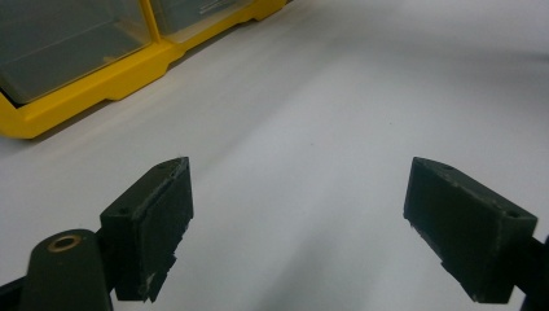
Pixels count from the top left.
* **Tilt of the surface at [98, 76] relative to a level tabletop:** 10 degrees
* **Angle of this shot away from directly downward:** 38 degrees
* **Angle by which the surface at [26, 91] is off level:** 81 degrees
